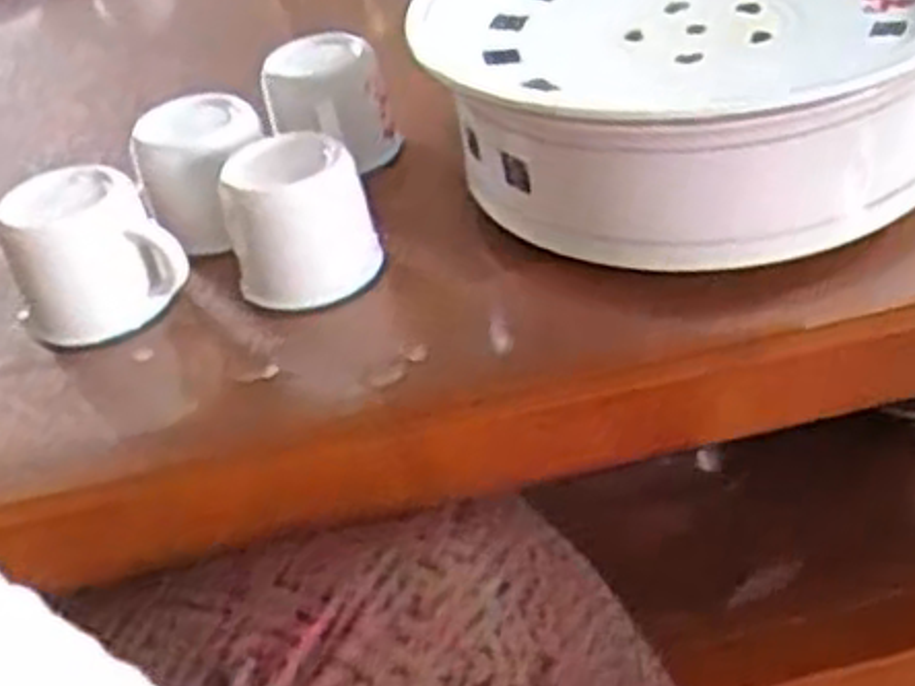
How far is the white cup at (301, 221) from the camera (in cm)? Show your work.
Edges: (280, 133), (321, 309)
True span ≈ 6.8 cm
Apparent span = √((321 - 280)² + (309 - 133)²) = 181 px
Focal length ≈ 1270 px
Depth = focal length · true span / apparent span = 1270 · 6.8 / 181 = 47.7 cm
